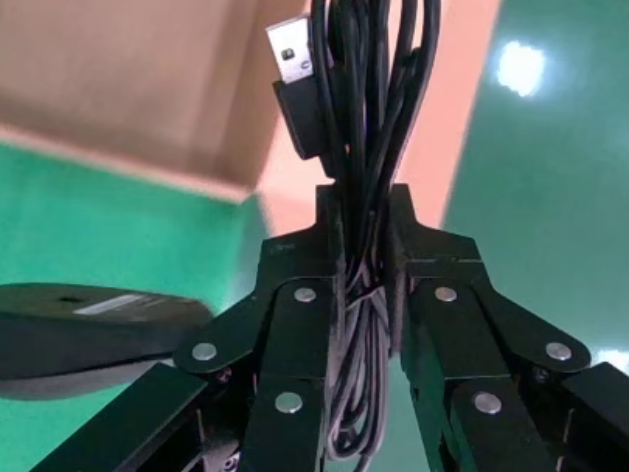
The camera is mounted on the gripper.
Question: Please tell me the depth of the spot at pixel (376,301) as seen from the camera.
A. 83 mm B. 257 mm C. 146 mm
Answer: C. 146 mm

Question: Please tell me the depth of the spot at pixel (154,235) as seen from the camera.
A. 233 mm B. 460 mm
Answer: B. 460 mm

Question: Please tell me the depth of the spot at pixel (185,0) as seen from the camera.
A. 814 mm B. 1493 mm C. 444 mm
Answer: C. 444 mm

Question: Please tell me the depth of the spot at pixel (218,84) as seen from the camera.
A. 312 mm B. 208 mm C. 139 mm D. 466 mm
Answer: D. 466 mm

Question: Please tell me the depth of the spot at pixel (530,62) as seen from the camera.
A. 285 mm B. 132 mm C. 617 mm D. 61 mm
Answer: C. 617 mm

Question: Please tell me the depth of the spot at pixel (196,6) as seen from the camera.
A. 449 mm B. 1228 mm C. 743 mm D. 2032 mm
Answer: A. 449 mm

